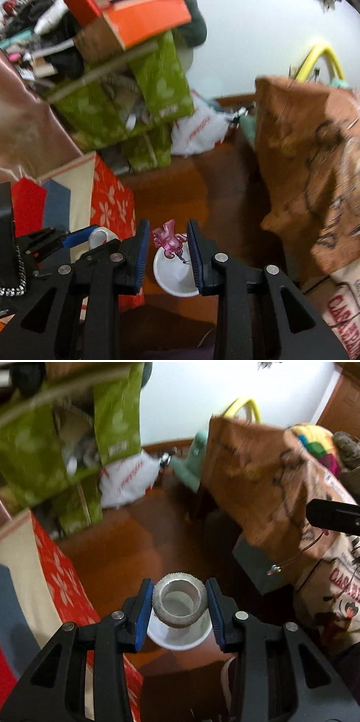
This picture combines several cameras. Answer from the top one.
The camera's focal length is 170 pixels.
which is nearer, the small pink plastic ornament at x=168, y=241 or the white plastic bag at x=198, y=130

The small pink plastic ornament.

How much farther from the camera is the surface at x=48, y=195 than the surface at x=124, y=284 (cm)?

Approx. 29.8 centimetres.

Depth estimate for the tape roll at x=100, y=237, please. Answer in cm.

Approx. 18.9 centimetres.

How far does the surface at x=33, y=205 lie from the point of view of this shot (cm)?

Approx. 30.1 centimetres.

How far away does the surface at x=62, y=133 sit from the point where this was shot (cm)?

Approx. 45.5 centimetres.

